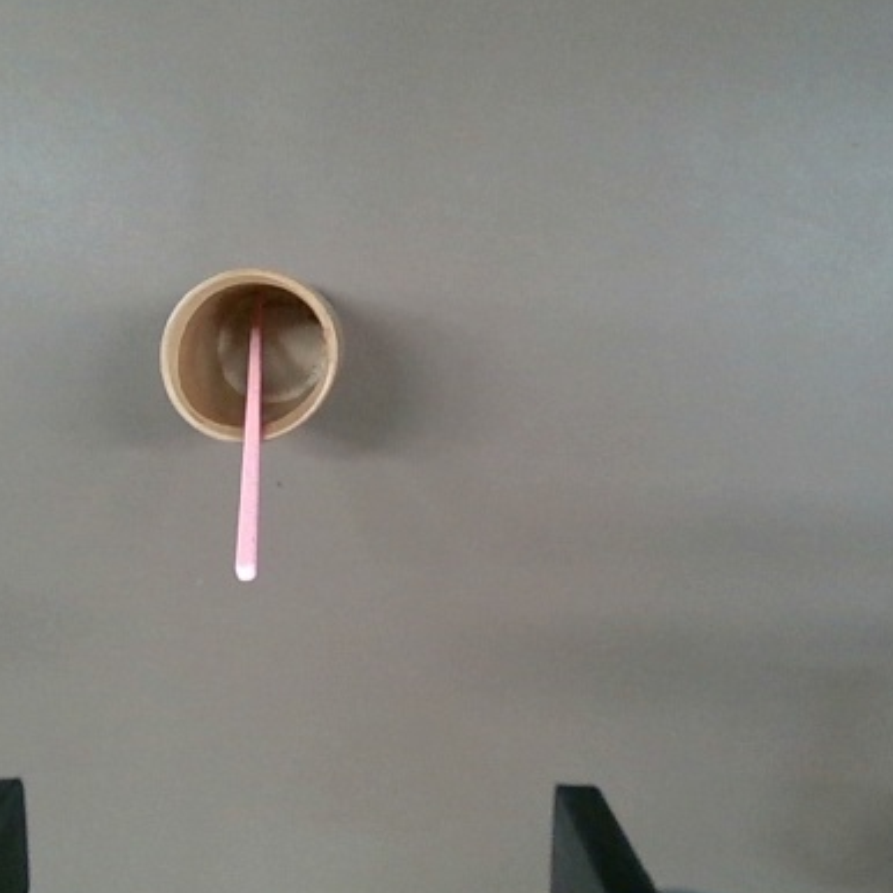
how much distance between gripper fingers and the tan cup
Answer in inches. A rough figure will do. Just the number.
Answer: 12
how much distance between gripper fingers and the pink chopstick
Answer in inches. A rough figure will do. Just the number.
Answer: 7
